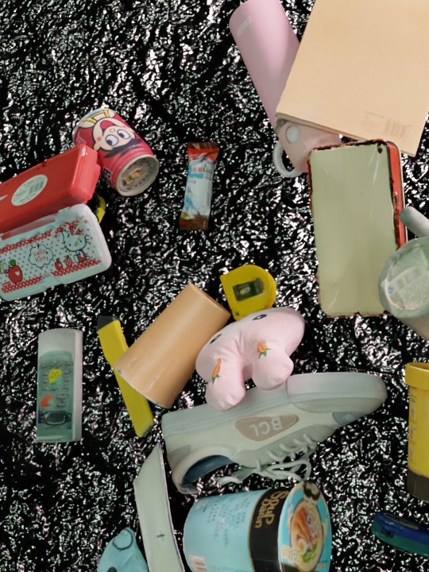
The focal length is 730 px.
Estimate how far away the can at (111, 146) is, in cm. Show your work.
Edge pixels: (85, 115), (149, 186)
Physical size ≈ 11.4 cm
Apparent size = √((149 − 85)² + (186 − 115)²) = 96 px
Depth = focal length × physical size ÷ apparent size = 730 × 11.4 ÷ 96 = 86.7 cm
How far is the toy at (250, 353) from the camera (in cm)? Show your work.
Edge pixels: (195, 370), (304, 322)
Physical size ≈ 11.8 cm
Apparent size = √((304 − 195)² + (370 − 322)²) = 119 px
Depth = focal length × physical size ÷ apparent size = 730 × 11.8 ÷ 119 = 72.4 cm
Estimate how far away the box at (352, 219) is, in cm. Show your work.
Edge pixels: (353, 143), (365, 316)
Physical size ≈ 17.0 cm
Apparent size = √((365 − 353)² + (316 − 143)²) = 173 px
Depth = focal length × physical size ÷ apparent size = 730 × 17.0 ÷ 173 = 71.7 cm
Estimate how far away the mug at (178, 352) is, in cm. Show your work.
Edge pixels: (211, 297), (137, 392)
Physical size ≈ 13.1 cm
Apparent size = √((211 − 137)² + (392 − 297)²) = 120 px
Depth = focal length × physical size ÷ apparent size = 730 × 13.1 ÷ 120 = 79.7 cm
